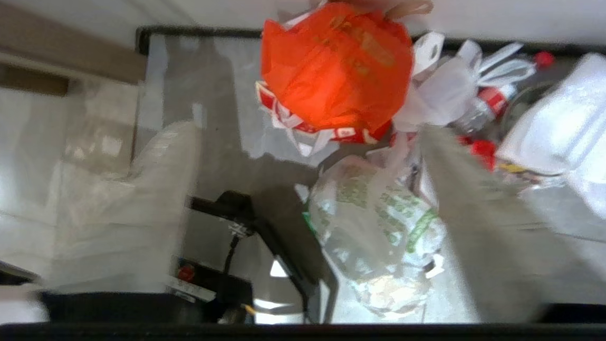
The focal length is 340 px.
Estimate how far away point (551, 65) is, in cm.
66.1
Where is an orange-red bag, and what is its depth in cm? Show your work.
Location: (336, 67)
Opposite edges: (261, 64), (411, 67)
Size in pixels = √((411 - 261)² + (67 - 64)²) = 150 px
Physical size ≈ 23.7 cm
Depth = focal length × physical size / size in pixels = 340 × 23.7 / 150 = 53.7 cm
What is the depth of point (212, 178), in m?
0.903
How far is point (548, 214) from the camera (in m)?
0.706
